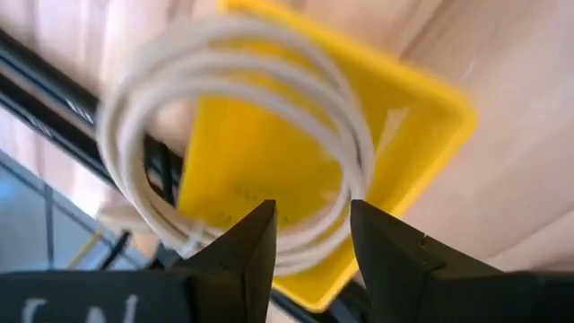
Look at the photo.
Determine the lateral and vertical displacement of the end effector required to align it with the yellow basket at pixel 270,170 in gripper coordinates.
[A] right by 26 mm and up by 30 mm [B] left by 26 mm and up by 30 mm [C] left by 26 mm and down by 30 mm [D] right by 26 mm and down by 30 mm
C

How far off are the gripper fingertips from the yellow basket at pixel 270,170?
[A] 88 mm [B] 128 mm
B

